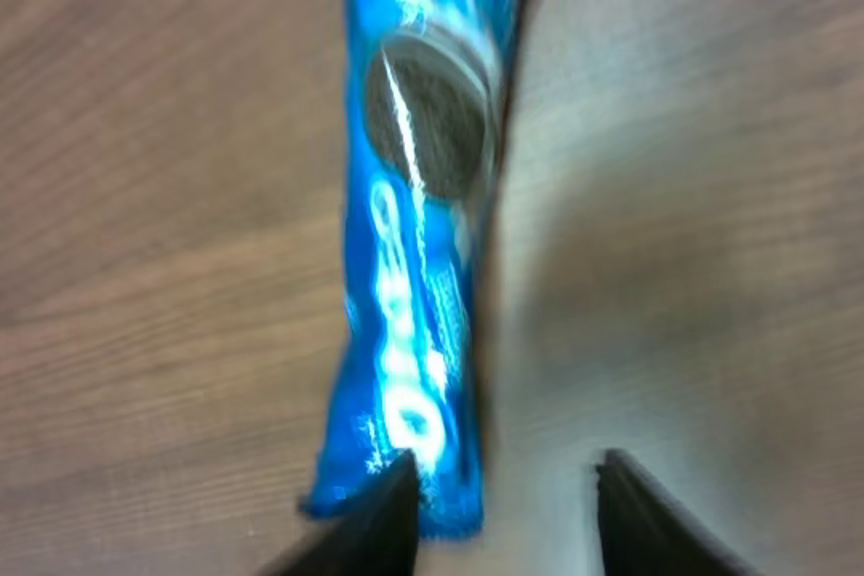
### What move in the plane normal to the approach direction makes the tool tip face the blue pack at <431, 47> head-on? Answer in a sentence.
To aim the arm at the blue pack at <431, 47>, jog it 2.1 centimetres to the left and 7.2 centimetres up.

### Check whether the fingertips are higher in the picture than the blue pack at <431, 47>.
No.

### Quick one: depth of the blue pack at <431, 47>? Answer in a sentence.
The blue pack at <431, 47> appears at a camera distance of 14.1 centimetres.

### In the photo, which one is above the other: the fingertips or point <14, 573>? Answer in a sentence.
In the photo, the fingertips are above point <14, 573>.

